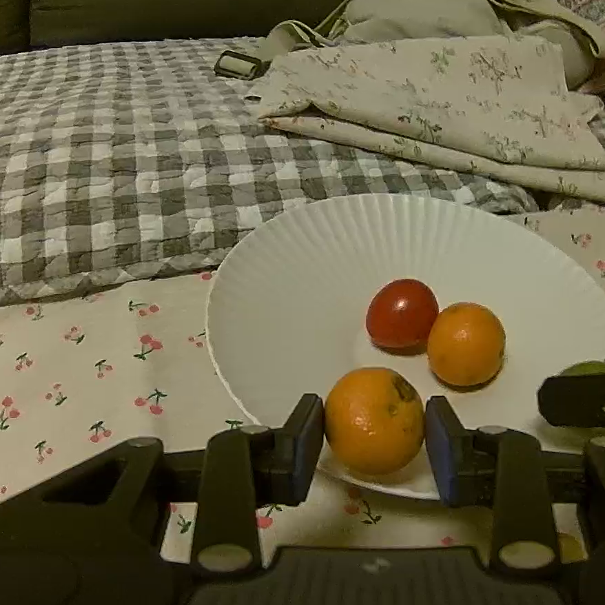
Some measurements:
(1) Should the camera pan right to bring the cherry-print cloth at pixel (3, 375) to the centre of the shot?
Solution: No.
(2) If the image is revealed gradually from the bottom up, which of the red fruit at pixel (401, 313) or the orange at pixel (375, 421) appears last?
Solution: The red fruit.
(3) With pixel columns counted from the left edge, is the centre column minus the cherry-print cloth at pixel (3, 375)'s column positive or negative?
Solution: Positive.
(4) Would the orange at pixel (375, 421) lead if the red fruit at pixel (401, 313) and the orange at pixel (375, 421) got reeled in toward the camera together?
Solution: Yes.
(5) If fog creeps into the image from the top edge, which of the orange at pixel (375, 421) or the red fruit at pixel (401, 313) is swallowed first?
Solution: The red fruit.
